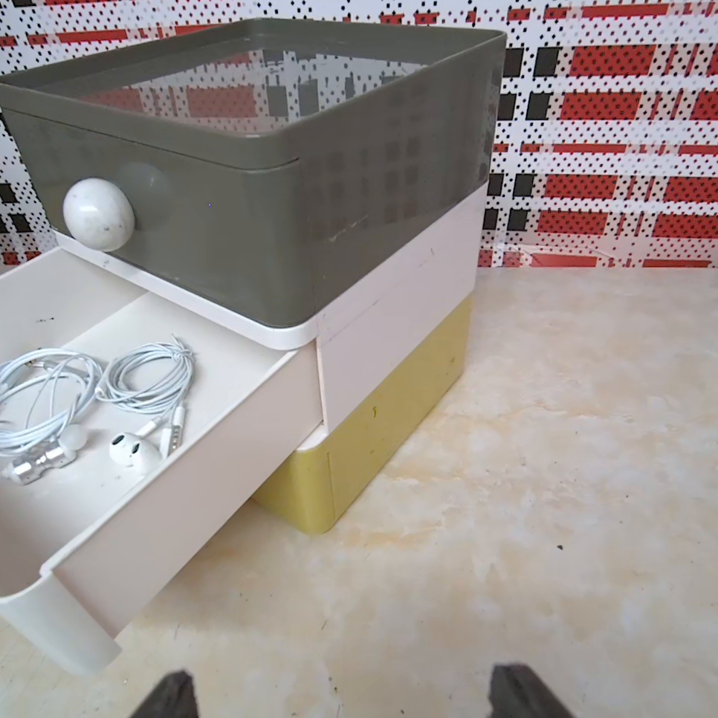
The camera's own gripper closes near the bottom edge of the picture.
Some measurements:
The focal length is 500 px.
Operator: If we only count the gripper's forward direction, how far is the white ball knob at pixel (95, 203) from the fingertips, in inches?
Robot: 6.7 in
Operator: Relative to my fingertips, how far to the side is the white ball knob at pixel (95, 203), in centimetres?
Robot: 10.9 cm to the left
